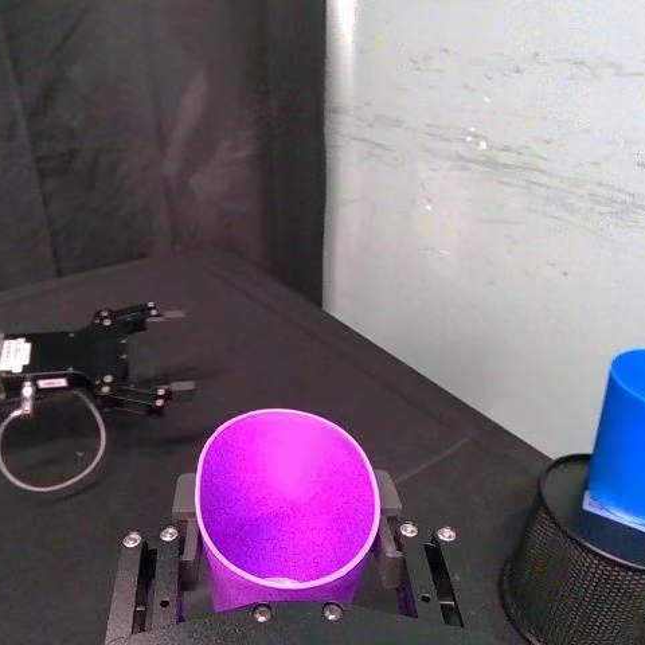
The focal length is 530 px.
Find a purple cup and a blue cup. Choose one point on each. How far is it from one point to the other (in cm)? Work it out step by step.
Purple cup: pixel (286, 484), depth ≈ 17.1 cm
Blue cup: pixel (632, 469), depth ≈ 27.4 cm
Gap in the image plane ≈ 19.0 cm
Depth gap = 27.4 - 17.1 = 10.3 cm
Total distance = √(gap in the image plane² + depth gap²) = √(19.0² + 10.3²) = 21.6 cm
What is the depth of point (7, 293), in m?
0.792
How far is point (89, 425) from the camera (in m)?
0.518
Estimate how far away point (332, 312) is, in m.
1.190
